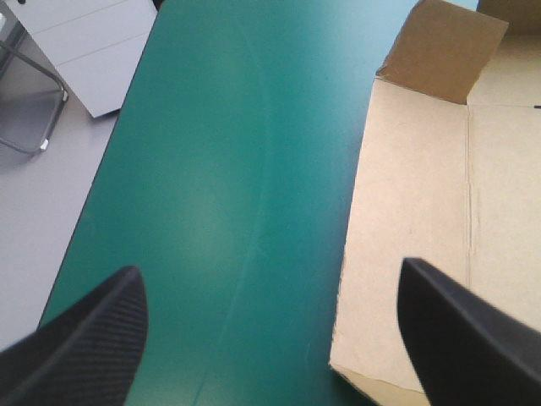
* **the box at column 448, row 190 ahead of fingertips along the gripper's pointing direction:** 9.4 in
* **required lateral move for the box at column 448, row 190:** right
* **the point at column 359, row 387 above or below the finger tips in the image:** below
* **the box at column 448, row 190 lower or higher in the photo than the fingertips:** higher
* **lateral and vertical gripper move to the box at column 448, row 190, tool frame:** right 6.3 in, then down 2.6 in
